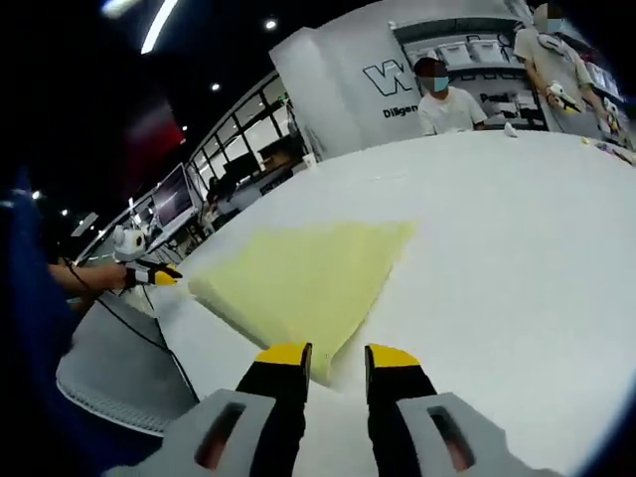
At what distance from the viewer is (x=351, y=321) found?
18.6 centimetres

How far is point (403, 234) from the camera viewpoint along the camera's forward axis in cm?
27.4

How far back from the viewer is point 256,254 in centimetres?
39.8

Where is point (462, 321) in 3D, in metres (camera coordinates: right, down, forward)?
(0.109, 0.060, 0.138)

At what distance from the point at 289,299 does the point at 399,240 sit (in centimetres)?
15.8

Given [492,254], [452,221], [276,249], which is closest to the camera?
[492,254]

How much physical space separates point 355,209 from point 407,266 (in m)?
0.216

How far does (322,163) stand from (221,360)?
1260 millimetres

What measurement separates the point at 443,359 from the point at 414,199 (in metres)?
0.296

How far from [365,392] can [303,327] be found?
0.310 feet

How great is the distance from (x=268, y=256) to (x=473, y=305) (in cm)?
32.5

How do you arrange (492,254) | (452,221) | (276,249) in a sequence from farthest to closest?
(276,249) > (452,221) > (492,254)

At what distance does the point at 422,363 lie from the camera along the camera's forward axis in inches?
4.94

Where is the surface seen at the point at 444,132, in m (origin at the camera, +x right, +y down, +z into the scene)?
(0.828, -0.819, 1.169)

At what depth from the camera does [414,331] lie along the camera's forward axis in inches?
5.97

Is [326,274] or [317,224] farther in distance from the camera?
[317,224]

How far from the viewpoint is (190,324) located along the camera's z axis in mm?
272

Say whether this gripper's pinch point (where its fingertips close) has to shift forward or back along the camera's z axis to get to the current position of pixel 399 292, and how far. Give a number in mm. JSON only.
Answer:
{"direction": "forward", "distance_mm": 66}

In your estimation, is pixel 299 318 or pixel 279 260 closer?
pixel 299 318

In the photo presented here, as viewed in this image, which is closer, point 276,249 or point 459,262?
point 459,262

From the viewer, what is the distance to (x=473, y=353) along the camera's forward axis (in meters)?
0.112

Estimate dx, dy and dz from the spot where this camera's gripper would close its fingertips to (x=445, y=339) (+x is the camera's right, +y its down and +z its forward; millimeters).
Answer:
(79, 16, 5)

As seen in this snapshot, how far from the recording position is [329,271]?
0.264 metres

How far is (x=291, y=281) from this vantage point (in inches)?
10.83

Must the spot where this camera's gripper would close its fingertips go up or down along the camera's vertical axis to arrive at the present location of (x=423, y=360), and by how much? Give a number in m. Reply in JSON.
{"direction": "down", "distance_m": 0.028}

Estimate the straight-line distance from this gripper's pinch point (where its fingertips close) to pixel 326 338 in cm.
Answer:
5.9

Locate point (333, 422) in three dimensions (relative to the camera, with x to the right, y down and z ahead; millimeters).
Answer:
(3, 123, 109)
